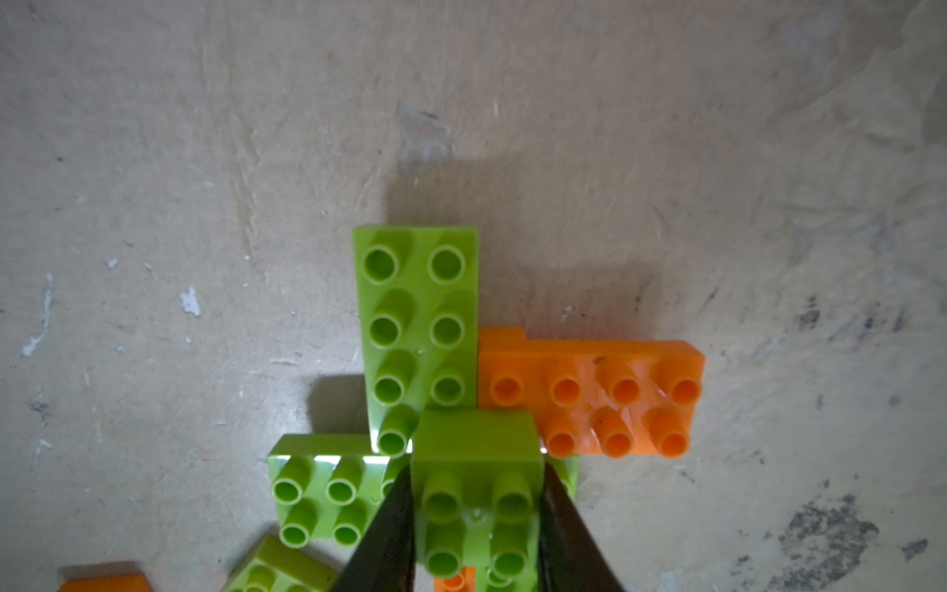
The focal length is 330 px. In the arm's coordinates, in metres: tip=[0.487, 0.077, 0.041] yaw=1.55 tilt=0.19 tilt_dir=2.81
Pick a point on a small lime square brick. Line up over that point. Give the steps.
Small lime square brick: at (476, 492)
Going straight down, the gripper lands at: (473, 484)
Error right in the picture ≈ 0.000 m
Error up in the picture ≈ 0.011 m (measured in the arm's xy plane; from this camera angle, the point appears below the landing spot)
Picture right, in the arm's axes = (cos(yaw), sin(yaw)) = (cos(1.55), sin(1.55)) = (0.021, 1.000)
Picture up, in the arm's axes = (-sin(yaw), cos(yaw)) = (-1.000, 0.021)
Move = error right × picture right + error up × picture up = 0.000 × (0.021, 1.000) + 0.011 × (-1.000, 0.021) = (-0.011, 0.000) m
Target = tip + move = (0.487, 0.077) + (-0.011, 0.000) = (0.476, 0.077) m
Distance to move = √((-0.011)² + 0.000²) = 0.011 m
Lined up before moving (within 0.02 m)? 0.011 < 0.02, so yes
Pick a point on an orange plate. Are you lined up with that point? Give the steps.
Orange plate: at (588, 394)
Going straight down, the gripper lands at: (473, 484)
Error right in the picture ≈ 0.034 m
Error up in the picture ≈ 0.024 m
Picture right, in the arm's axes = (cos(yaw), sin(yaw)) = (cos(1.55), sin(1.55)) = (0.021, 1.000)
Picture up, in the arm's axes = (-sin(yaw), cos(yaw)) = (-1.000, 0.021)
Move = error right × picture right + error up × picture up = 0.034 × (0.021, 1.000) + 0.024 × (-1.000, 0.021) = (-0.023, 0.035) m
Target = tip + move = (0.487, 0.077) + (-0.023, 0.035) = (0.464, 0.112) m
Distance to move = √((-0.023)² + 0.035²) = 0.042 m
Lined up (within 0.02 m)? 0.042 ≥ 0.02, so no
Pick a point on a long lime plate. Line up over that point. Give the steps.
Long lime plate: at (418, 328)
Going straight down, the gripper lands at: (473, 484)
Error right in the picture ≈ -0.014 m
Error up in the picture ≈ 0.043 m
Picture right, in the arm's axes = (cos(yaw), sin(yaw)) = (cos(1.55), sin(1.55)) = (0.021, 1.000)
Picture up, in the arm's axes = (-sin(yaw), cos(yaw)) = (-1.000, 0.021)
Move = error right × picture right + error up × picture up = -0.014 × (0.021, 1.000) + 0.043 × (-1.000, 0.021) = (-0.043, -0.013) m
Target = tip + move = (0.487, 0.077) + (-0.043, -0.013) = (0.444, 0.064) m
Distance to move = √((-0.043)² + (-0.013)²) = 0.045 m
Lined up before moving (within 0.02 m)? 0.045 ≥ 0.02, so no
